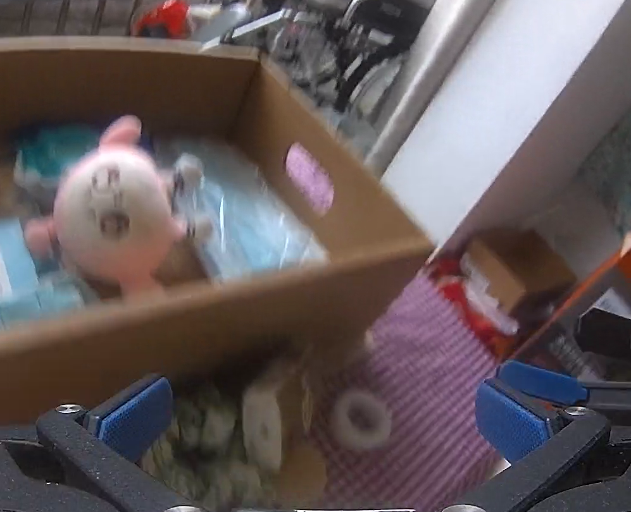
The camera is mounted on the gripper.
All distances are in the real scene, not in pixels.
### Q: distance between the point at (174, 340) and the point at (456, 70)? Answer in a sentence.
That's roughly 105.6 cm.

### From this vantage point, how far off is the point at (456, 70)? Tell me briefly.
Roughly 105.5 cm from the viewpoint.

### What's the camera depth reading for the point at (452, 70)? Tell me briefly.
106.3 cm or so.

